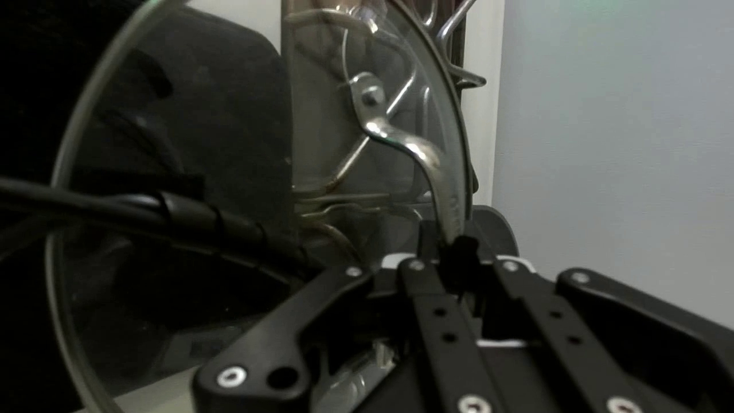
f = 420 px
(1) Pixel (317, 77) — depth? [millimetres] Number only.
Solution: 261
(2) Find the depth of pixel (518, 299). [millimetres] Number only.
Solution: 110
(3) If you measured from the camera, would pixel (706, 110) or pixel (111, 144) be closer?
Solution: pixel (111, 144)
(4) For the log: distance between pixel (706, 110) and pixel (518, 299)? [millimetres] Number only.
Solution: 395
(5) I want to know how far pixel (116, 87) is from the camera. [millimetres] Number only.
Solution: 172
(6) Depth of pixel (572, 23) from the viewer? [millimetres] Number only.
Solution: 438
(7) Is pixel (174, 63) more than 80 mm from where the picture was taken? (yes/no)
Solution: Yes.
(8) need distance pixel (116, 87) to pixel (572, 23)
[millimetres] Number only.
Solution: 436
